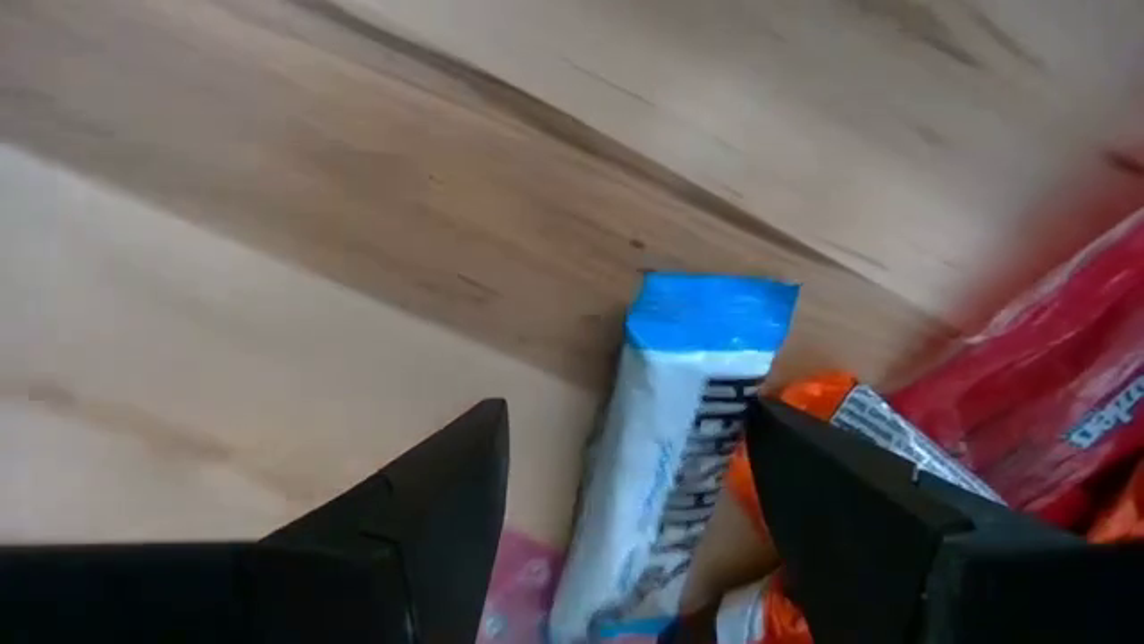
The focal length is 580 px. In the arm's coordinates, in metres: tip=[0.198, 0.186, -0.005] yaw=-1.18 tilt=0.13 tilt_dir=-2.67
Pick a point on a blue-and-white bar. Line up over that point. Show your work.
Blue-and-white bar: at (671, 446)
Going straight down, the gripper lands at: (639, 420)
Gap right in the picture ≈ 0.005 m
Gap up in the picture ≈ -0.001 m
Picture right, in the arm's axes = (cos(yaw), sin(yaw)) = (cos(-1.18), sin(-1.18)) = (0.381, -0.925)
Picture up, in the arm's axes = (-sin(yaw), cos(yaw)) = (0.925, 0.381)
Move = gap right · picture right + gap up · picture up = 0.005 · (0.381, -0.925) + (-0.001) · (0.925, 0.381) = (0.001, -0.005) m
New position = tip + move = (0.198, 0.186) + (0.001, -0.005) = (0.199, 0.181) m
Length of the move = √(0.001² + (-0.005)²) = 0.005 m
Lined up before the move (within 0.02 m)? 0.005 < 0.02, so yes
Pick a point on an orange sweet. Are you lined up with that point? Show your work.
Orange sweet: at (819, 394)
Going straight down, the gripper lands at: (639, 420)
Gap right in the picture ≈ 0.035 m
Gap up in the picture ≈ 0.003 m
Picture right, in the arm's axes = (cos(yaw), sin(yaw)) = (cos(-1.18), sin(-1.18)) = (0.381, -0.925)
Picture up, in the arm's axes = (-sin(yaw), cos(yaw)) = (0.925, 0.381)
Move = gap right · picture right + gap up · picture up = 0.035 · (0.381, -0.925) + 0.003 · (0.925, 0.381) = (0.016, -0.031) m
New position = tip + move = (0.198, 0.186) + (0.016, -0.031) = (0.214, 0.155) m
Length of the move = √(0.016² + (-0.031)²) = 0.035 m
Lined up (within 0.02 m)? 0.035 ≥ 0.02, so no
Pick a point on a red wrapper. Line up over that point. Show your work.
Red wrapper: at (1035, 358)
Going straight down, the gripper lands at: (639, 420)
Gap right in the picture ≈ 0.076 m
Gap up in the picture ≈ 0.011 m
Picture right, in the arm's axes = (cos(yaw), sin(yaw)) = (cos(-1.18), sin(-1.18)) = (0.381, -0.925)
Picture up, in the arm's axes = (-sin(yaw), cos(yaw)) = (0.925, 0.381)
Move = gap right · picture right + gap up · picture up = 0.076 · (0.381, -0.925) + 0.011 · (0.925, 0.381) = (0.039, -0.066) m
New position = tip + move = (0.198, 0.186) + (0.039, -0.066) = (0.237, 0.120) m
Length of the move = √(0.039² + (-0.066)²) = 0.077 m
Lined up before the move (within 0.02 m)? 0.077 ≥ 0.02, so no
